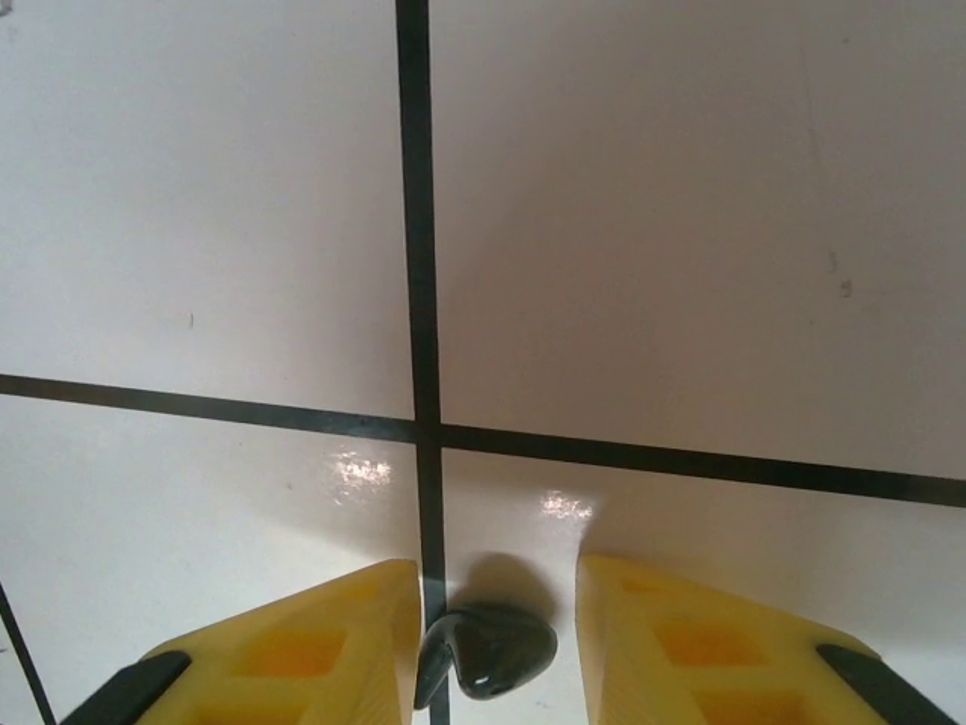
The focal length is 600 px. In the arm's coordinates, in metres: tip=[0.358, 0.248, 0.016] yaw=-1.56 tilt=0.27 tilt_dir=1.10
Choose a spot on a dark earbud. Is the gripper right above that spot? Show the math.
Dark earbud: at (491, 651)
Going straight down, the gripper lands at: (499, 578)
Gap right in the picture ≈ 0.001 m
Gap up in the picture ≈ -0.007 m
Picture right, in the arm's axes = (cos(yaw), sin(yaw)) = (cos(-1.56), sin(-1.56)) = (0.011, -1.000)
Picture up, in the arm's axes = (-sin(yaw), cos(yaw)) = (1.000, 0.011)
Move = gap right · picture right + gap up · picture up = 0.001 · (0.011, -1.000) + (-0.007) · (1.000, 0.011) = (-0.007, -0.001) m
New position = tip + move = (0.358, 0.248) + (-0.007, -0.001) = (0.351, 0.247) m
Length of the move = √((-0.007)² + (-0.001)²) = 0.007 m
Lined up (within 0.02 m)? 0.007 < 0.02, so yes
